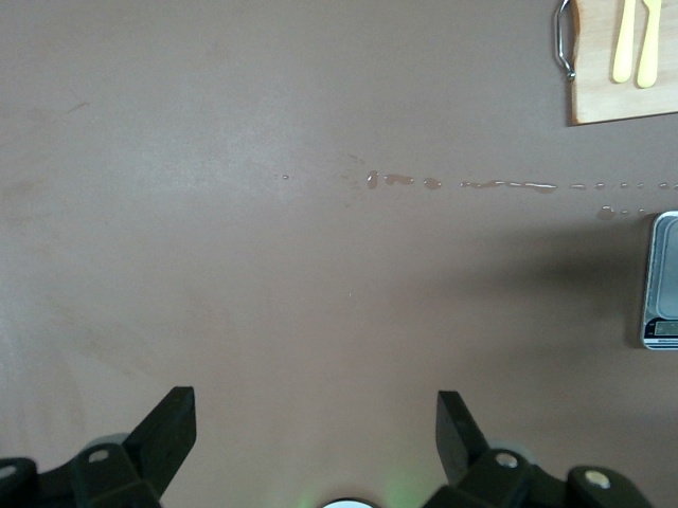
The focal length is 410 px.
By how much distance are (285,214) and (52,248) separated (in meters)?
0.378

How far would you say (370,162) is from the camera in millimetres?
590

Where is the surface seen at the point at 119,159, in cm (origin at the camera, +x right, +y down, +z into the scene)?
(-33.4, -14.9, 61.0)

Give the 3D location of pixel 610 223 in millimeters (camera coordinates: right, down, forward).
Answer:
(387, -50, 587)

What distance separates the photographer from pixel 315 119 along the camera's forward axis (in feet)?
1.914

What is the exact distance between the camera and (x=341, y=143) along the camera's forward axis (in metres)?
0.588

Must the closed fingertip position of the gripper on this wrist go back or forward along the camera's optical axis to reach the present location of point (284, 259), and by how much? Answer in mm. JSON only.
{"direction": "forward", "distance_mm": 461}

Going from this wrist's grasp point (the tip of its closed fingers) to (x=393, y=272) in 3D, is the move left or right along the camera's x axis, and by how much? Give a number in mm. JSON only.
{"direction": "right", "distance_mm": 87}

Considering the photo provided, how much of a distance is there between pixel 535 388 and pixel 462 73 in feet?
1.596

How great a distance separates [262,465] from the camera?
2.283 feet

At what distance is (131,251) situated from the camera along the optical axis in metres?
0.636

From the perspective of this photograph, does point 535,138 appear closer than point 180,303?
Yes

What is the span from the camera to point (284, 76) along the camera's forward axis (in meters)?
0.575

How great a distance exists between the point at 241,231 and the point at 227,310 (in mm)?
129

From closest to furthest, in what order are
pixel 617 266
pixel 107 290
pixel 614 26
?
1. pixel 614 26
2. pixel 617 266
3. pixel 107 290

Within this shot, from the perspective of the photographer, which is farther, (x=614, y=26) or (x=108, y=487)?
(x=614, y=26)

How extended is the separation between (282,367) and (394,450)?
0.232m

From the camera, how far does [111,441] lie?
12.7 centimetres

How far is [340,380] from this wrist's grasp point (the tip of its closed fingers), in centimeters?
51.1

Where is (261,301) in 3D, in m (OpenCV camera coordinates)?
(-0.126, 0.066, 0.640)

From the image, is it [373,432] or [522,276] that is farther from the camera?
[373,432]

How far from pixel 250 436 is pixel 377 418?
0.216 m

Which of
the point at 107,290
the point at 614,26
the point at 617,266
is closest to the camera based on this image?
the point at 614,26

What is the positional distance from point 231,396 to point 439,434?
0.570 metres

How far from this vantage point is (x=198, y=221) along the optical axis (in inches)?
24.46

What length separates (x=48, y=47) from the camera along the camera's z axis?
585mm

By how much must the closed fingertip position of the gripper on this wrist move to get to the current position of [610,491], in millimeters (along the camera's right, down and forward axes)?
(71, -9, -72)
